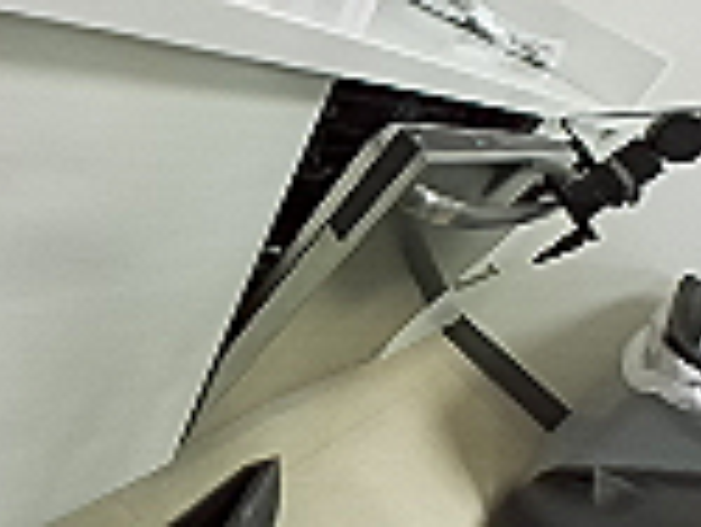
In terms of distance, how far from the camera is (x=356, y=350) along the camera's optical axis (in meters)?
1.193

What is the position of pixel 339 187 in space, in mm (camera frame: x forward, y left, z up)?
(597, 13, 89)

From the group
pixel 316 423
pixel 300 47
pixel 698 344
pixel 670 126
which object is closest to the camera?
pixel 300 47

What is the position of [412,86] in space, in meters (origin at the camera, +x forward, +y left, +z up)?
(0.542, -0.066, 0.189)

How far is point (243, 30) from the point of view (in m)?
0.376

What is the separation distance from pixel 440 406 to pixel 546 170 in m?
0.930

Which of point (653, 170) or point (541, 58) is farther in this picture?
point (541, 58)

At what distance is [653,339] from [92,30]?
1.034 metres

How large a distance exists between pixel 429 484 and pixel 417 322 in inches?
16.60

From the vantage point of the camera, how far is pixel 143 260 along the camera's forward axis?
53.1cm

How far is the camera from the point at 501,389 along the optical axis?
5.602 ft

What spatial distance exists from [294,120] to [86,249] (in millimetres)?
237

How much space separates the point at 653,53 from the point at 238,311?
1.280m

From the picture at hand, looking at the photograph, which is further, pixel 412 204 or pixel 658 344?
pixel 658 344

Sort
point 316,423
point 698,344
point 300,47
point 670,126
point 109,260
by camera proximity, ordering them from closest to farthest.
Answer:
point 300,47 < point 109,260 < point 670,126 < point 698,344 < point 316,423

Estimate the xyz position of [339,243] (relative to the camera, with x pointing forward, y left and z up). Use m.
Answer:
(0.636, 0.014, 0.025)

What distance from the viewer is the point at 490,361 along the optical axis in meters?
1.720

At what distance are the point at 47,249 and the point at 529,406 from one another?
155.3 cm

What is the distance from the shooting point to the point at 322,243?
66.8 cm

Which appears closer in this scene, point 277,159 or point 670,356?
point 277,159

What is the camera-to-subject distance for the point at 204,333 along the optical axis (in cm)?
70.0

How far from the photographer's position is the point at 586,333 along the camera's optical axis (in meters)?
1.528

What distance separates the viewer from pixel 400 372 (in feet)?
5.106
